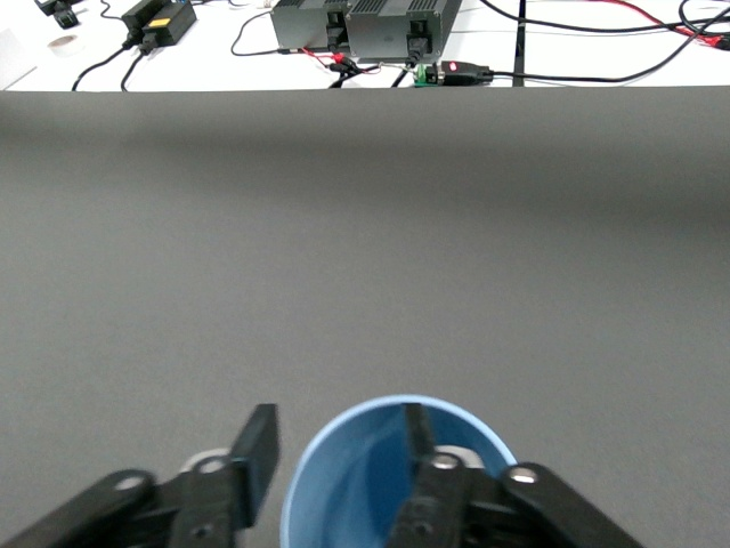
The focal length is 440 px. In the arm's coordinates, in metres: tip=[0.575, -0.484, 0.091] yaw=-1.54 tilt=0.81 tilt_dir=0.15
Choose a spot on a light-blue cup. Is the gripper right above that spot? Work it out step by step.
Light-blue cup: at (350, 485)
Going straight down, the gripper lands at: (340, 446)
Gap right in the picture ≈ 0.000 m
Gap up in the picture ≈ -0.007 m
Picture right, in the arm's axes = (cos(yaw), sin(yaw)) = (cos(-1.54), sin(-1.54)) = (0.031, -1.000)
Picture up, in the arm's axes = (-sin(yaw), cos(yaw)) = (1.000, 0.031)
Move = gap right · picture right + gap up · picture up = 0.000 · (0.031, -1.000) + (-0.007) · (1.000, 0.031) = (-0.007, 0.000) m
New position = tip + move = (0.575, -0.484) + (-0.007, 0.000) = (0.568, -0.484) m
Distance to move = √((-0.007)² + 0.000²) = 0.007 m
Lined up (within 0.02 m)? 0.007 < 0.02, so yes
